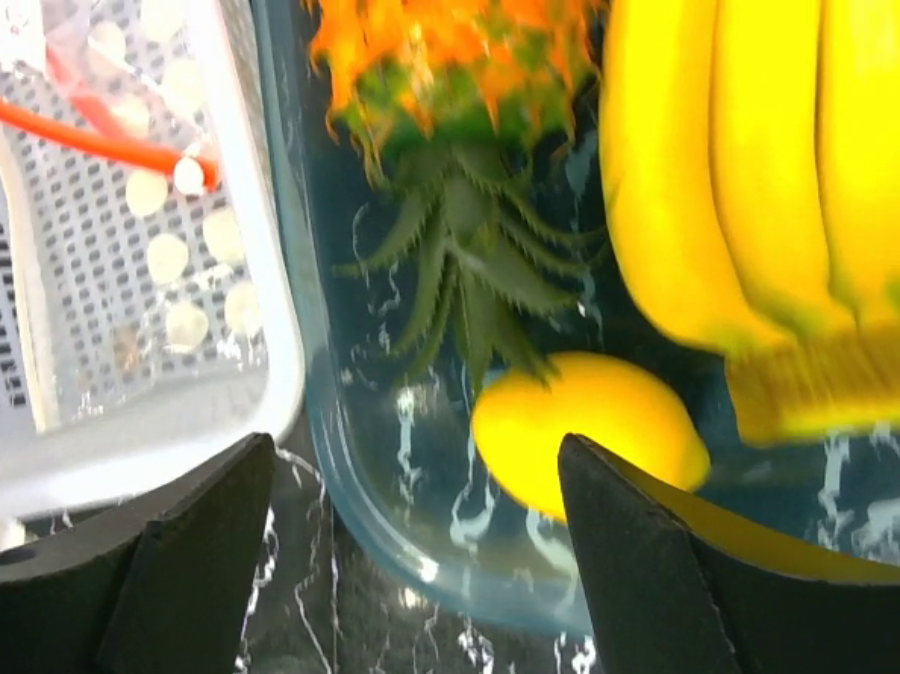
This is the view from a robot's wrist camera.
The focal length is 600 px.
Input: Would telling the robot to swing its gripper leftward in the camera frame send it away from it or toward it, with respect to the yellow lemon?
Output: Away from it
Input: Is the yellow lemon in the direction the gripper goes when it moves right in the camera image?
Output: Yes
